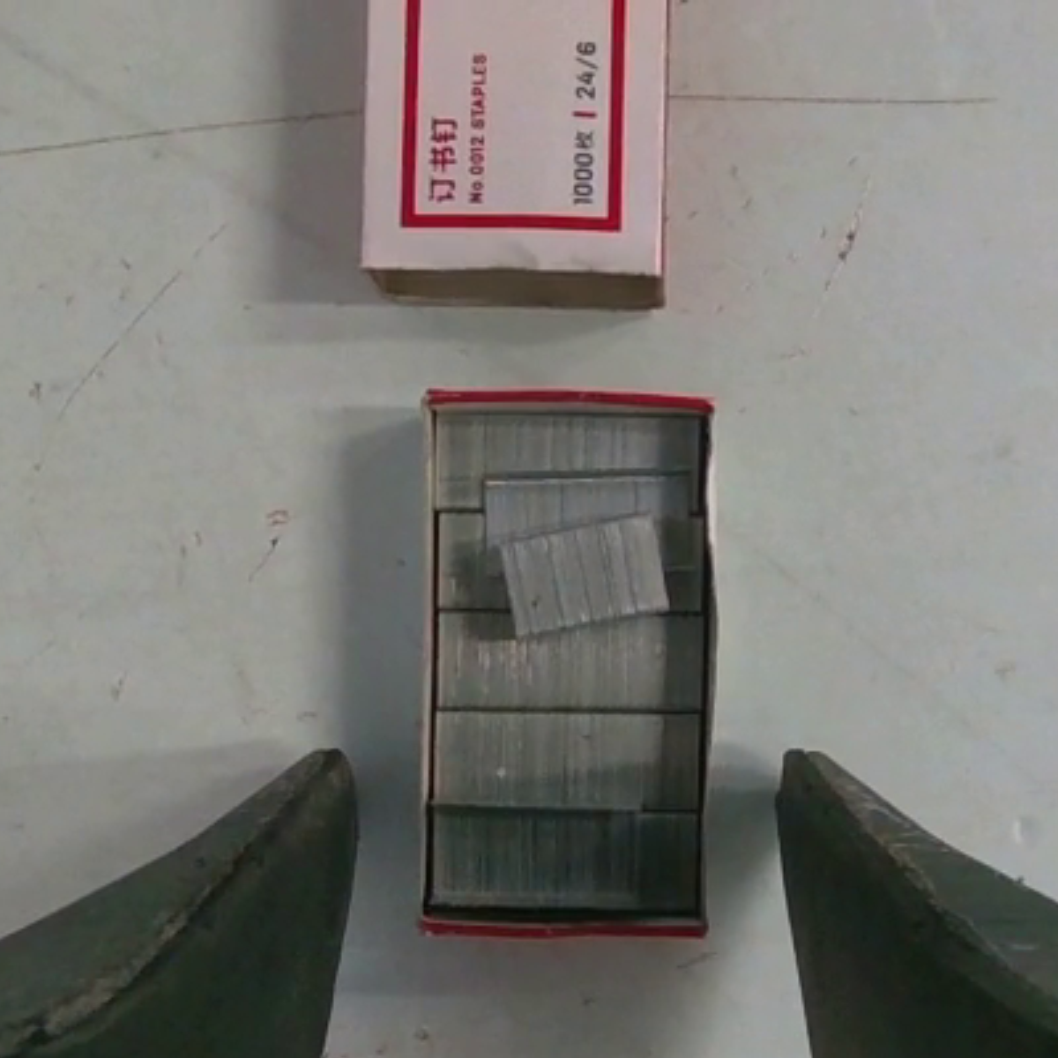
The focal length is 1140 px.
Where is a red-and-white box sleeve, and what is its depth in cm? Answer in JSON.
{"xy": [517, 146], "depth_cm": 13.8}
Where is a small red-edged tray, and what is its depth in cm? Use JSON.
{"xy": [567, 662], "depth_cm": 14.2}
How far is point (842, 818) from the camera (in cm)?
11.5
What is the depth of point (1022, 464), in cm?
15.4
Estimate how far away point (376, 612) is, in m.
0.154
